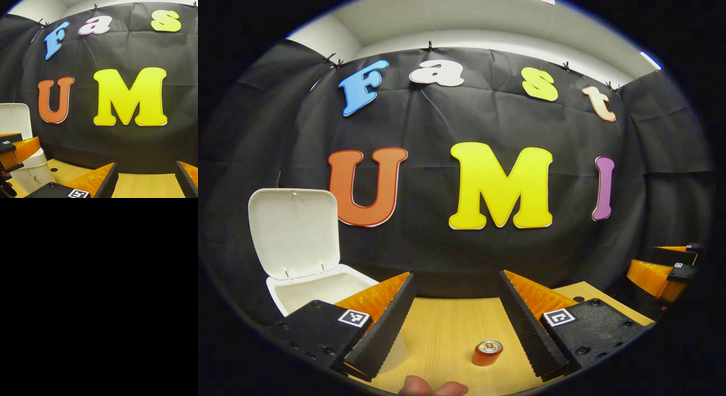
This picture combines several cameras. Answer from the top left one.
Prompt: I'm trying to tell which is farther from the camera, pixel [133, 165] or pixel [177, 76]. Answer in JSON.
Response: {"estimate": "pixel [133, 165]"}

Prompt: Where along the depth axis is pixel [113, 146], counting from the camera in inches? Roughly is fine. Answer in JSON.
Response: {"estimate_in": 23}

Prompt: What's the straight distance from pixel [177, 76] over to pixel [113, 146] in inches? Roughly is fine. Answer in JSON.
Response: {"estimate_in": 20}

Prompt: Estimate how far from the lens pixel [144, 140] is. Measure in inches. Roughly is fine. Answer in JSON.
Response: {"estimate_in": 21}

